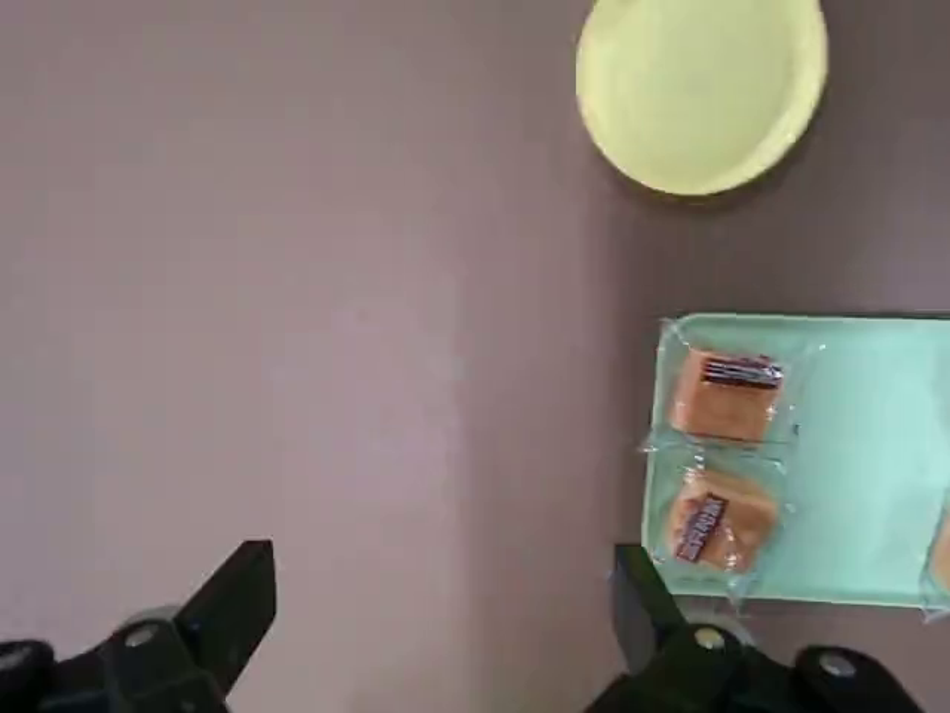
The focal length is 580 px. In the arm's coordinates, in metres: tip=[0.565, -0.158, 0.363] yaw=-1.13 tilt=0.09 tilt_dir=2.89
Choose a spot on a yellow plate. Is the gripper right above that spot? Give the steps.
Yellow plate: at (698, 89)
Spot straight below the gripper: (499, 341)
Offset right in the picture ≈ 0.157 m
Offset up in the picture ≈ 0.204 m
Picture right, in the arm's axes = (cos(yaw), sin(yaw)) = (cos(-1.13), sin(-1.13)) = (0.427, -0.904)
Picture up, in the arm's axes = (-sin(yaw), cos(yaw)) = (0.904, 0.427)
Move = offset right * picture right + offset up * picture up = 0.157 * (0.427, -0.904) + 0.204 * (0.904, 0.427) = (0.251, -0.055) m
New position = tip + move = (0.565, -0.158) + (0.251, -0.055) = (0.816, -0.213) m
Distance to move = sqrt(0.251^2 + (-0.055)^2) = 0.257 m
Lined up (within 0.02 m)? 0.257 >= 0.02, so no
